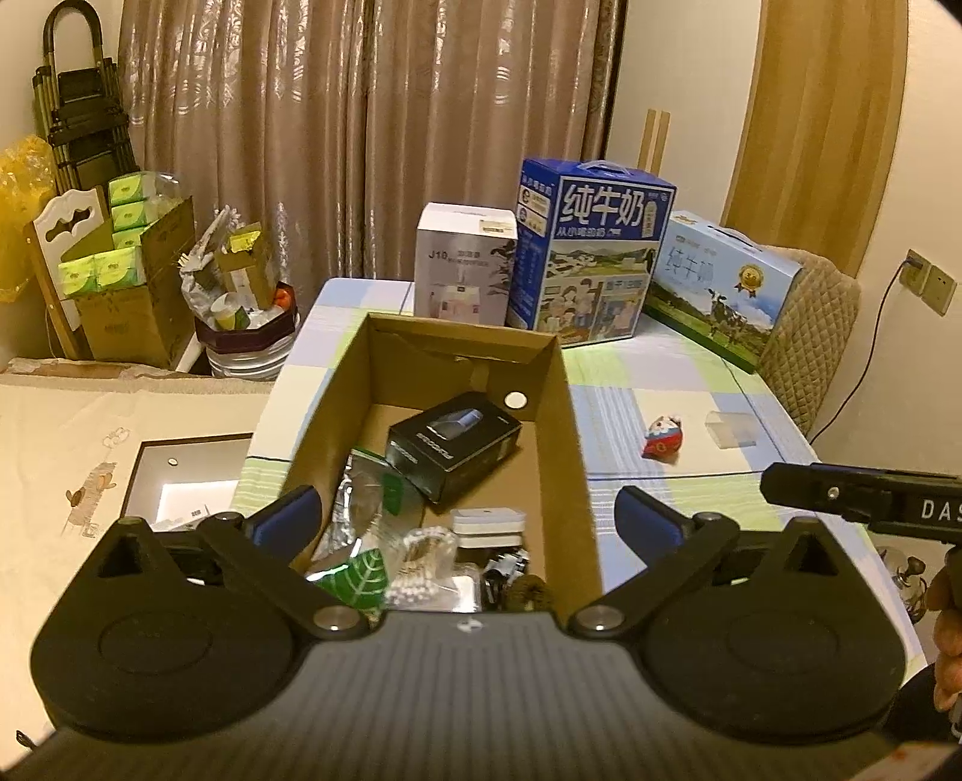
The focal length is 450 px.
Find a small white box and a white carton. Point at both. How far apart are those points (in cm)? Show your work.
Small white box: pixel (487, 522), depth ≈ 36.3 cm
White carton: pixel (466, 267), depth ≈ 59.8 cm
Difference in the image plane ≈ 27.3 cm
Depth difference = 59.8 − 36.3 = 23.5 cm
Total distance = √(difference in the image plane² + depth difference²) = √(27.3² + 23.5²) = 36.0 cm
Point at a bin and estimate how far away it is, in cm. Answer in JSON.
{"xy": [246, 336], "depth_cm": 106.7}
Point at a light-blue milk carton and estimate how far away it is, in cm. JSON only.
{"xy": [721, 288], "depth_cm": 69.5}
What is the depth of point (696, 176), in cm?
85.2
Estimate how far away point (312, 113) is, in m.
1.318
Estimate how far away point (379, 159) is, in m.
1.411
